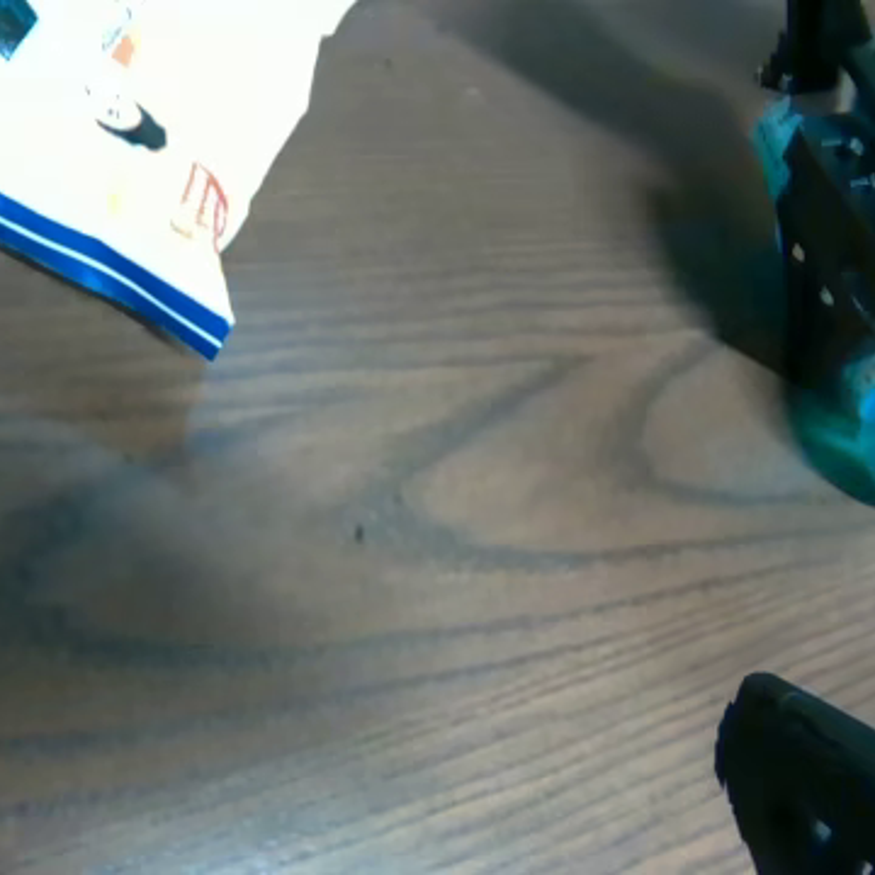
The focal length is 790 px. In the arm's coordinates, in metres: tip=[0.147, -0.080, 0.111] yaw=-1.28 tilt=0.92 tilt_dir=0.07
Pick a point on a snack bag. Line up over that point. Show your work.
Snack bag: pixel (88, 120)
Going straight down, the gripper lands at: (200, 763)
Offset right in the image: about -0.047 m
Offset up in the image: about 0.138 m
Image right, in the arm's axes = (cos(yaw), sin(yaw)) = (cos(-1.28), sin(-1.28)) = (0.287, -0.958)
Image up, in the arm's axes = (-sin(yaw), cos(yaw)) = (0.958, 0.287)
Move = offset right * image right + offset up * image up = -0.047 * (0.287, -0.958) + 0.138 * (0.958, 0.287) = (0.119, 0.085) m
New position = tip + move = (0.147, -0.080) + (0.119, 0.085) = (0.266, 0.005) m
Length of the move = sqrt(0.119^2 + 0.085^2) = 0.146 m
Lined up before moving (within 0.02 m)? 0.146 >= 0.02, so no
